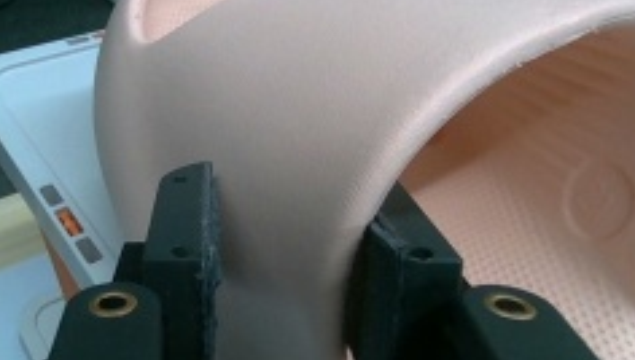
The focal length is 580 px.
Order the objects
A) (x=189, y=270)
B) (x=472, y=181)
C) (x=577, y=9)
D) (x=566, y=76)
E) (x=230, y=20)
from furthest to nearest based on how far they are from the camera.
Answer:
(x=472, y=181) > (x=566, y=76) > (x=230, y=20) > (x=577, y=9) > (x=189, y=270)

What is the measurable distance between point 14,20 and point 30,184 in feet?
6.373

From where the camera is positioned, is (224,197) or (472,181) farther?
(472,181)

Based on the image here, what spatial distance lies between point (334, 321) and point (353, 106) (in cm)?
3.2

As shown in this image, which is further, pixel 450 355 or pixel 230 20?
pixel 230 20

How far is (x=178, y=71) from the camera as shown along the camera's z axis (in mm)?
131

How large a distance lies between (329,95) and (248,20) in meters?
0.040

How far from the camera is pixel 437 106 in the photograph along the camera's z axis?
0.086 meters

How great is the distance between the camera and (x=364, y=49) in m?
0.097

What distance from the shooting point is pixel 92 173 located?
0.597 ft

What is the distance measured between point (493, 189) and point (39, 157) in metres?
0.145

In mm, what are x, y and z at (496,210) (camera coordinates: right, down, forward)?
(53, 9, 187)

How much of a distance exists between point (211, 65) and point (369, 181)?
2.09 inches

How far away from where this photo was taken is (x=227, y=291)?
10.0 centimetres

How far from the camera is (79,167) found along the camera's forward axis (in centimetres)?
18.3

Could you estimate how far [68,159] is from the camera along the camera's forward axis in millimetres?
184

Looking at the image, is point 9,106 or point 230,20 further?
point 9,106

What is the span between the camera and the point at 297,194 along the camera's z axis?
0.297 ft

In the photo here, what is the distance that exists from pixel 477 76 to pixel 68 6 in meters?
2.146

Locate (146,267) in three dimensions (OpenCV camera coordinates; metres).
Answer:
(-0.022, 0.011, 0.072)

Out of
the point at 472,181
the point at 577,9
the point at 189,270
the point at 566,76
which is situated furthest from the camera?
the point at 472,181

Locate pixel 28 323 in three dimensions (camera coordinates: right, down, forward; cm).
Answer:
(-16.1, 8.1, 30.5)

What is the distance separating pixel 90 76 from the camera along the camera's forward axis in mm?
222
